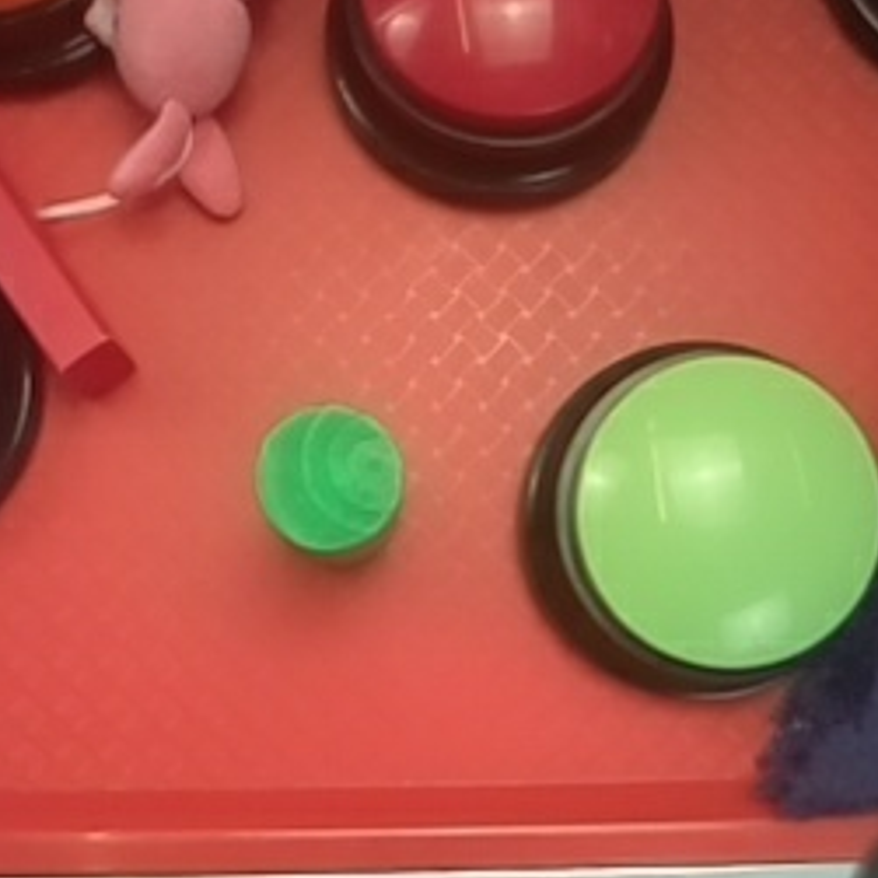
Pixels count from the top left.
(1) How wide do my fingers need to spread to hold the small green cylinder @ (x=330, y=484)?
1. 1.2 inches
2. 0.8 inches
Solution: 1
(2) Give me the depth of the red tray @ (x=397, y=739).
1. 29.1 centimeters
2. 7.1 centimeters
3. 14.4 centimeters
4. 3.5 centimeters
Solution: 1
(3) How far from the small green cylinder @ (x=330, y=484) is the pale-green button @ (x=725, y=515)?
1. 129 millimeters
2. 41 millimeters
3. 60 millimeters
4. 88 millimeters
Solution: 4
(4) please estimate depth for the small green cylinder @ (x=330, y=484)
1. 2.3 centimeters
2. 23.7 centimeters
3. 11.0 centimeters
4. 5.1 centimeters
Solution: 2
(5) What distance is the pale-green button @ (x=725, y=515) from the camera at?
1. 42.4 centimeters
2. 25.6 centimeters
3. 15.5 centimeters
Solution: 2
